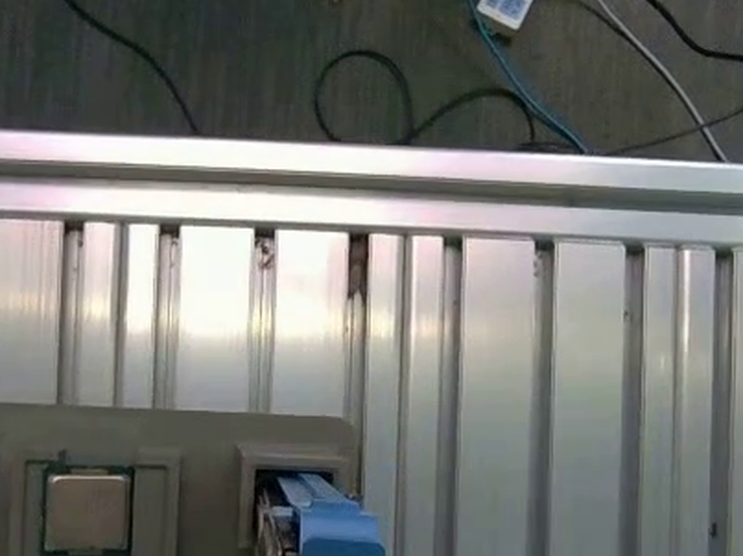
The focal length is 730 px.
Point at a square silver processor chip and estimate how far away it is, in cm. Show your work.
Position in the image: (85, 501)
Endpoints: (44, 513), (129, 516)
Apparent size = √((129 - 44)² + (516 - 513)²) = 85 px
Physical size ≈ 3.2 cm
Distance from the camera = focal length × physical size / apparent size = 730 × 3.2 / 85 = 27.5 cm
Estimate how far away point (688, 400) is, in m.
0.31
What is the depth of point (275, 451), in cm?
28.2
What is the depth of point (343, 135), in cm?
115.9
